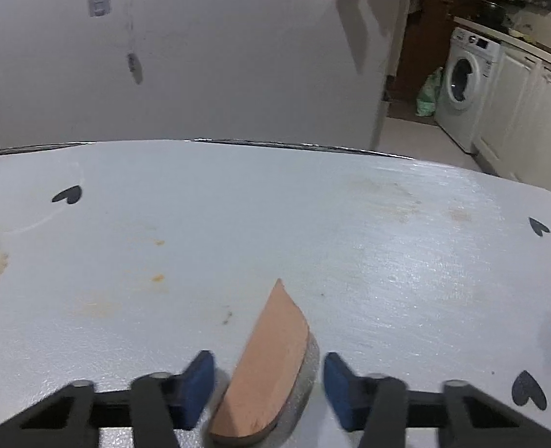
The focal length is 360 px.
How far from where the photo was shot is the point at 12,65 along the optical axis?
0.711 m

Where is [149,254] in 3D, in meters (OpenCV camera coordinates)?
(-0.079, 0.018, 0.217)

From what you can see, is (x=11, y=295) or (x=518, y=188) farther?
(x=518, y=188)

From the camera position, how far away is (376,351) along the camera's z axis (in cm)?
17.3

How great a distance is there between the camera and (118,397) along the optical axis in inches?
3.36

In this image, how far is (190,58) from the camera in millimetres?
755

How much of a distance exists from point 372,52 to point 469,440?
0.832 meters

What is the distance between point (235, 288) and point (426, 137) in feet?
8.191

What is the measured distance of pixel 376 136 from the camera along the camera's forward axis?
35.78 inches

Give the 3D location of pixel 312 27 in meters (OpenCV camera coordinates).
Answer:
(0.080, -0.435, 0.710)

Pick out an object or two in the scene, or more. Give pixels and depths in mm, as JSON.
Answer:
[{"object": "pale blue-white table", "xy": [368, 237], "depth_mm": 244}]

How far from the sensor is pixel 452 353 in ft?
0.569

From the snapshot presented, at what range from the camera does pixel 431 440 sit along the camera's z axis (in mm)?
133

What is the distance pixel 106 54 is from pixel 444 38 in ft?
8.799

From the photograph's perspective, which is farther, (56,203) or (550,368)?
(56,203)

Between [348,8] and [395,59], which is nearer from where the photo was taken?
[348,8]

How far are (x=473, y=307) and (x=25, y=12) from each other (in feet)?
3.416

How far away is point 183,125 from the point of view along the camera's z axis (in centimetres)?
85.6
